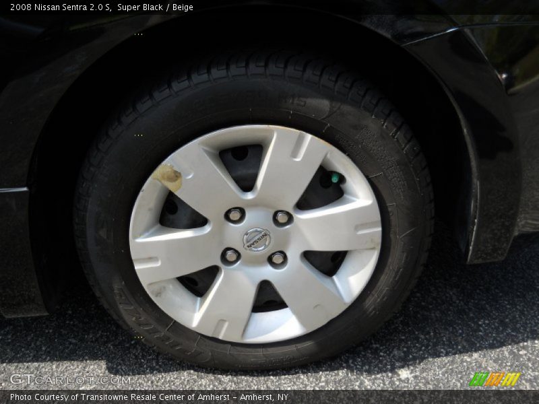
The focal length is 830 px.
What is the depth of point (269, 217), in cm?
145.2
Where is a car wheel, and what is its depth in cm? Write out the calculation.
Location: (255, 210)
Opposite edges: (75, 231), (430, 188)
Apparent span = sqrt((430 - 75)^2 + (231 - 188)^2) = 358 px
Physical span: about 63.0 cm
Distance = focal length * physical span / apparent span = 830 * 63.0 / 358 = 146.1 cm
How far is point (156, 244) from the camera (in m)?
1.447
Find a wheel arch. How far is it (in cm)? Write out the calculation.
Location: (153, 60)
Opposite edges: (36, 148), (447, 94)
Apparent span = sqrt((447 - 36)^2 + (148 - 94)^2) = 415 px
Physical span: about 73.5 cm
Distance = focal length * physical span / apparent span = 830 * 73.5 / 415 = 147.0 cm
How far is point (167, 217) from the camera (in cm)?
147.5
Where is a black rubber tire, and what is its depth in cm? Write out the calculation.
Location: (244, 104)
Opposite edges: (77, 209), (427, 169)
Apparent span = sqrt((427 - 77)^2 + (209 - 169)^2) = 352 px
Physical span: about 60.8 cm
Distance = focal length * physical span / apparent span = 830 * 60.8 / 352 = 143.4 cm
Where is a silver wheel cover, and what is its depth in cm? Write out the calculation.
Location: (252, 262)
Opposite edges: (129, 244), (380, 228)
Apparent span = sqrt((380 - 129)^2 + (244 - 228)^2) = 252 px
Physical span: about 44.4 cm
Distance = focal length * physical span / apparent span = 830 * 44.4 / 252 = 146.2 cm
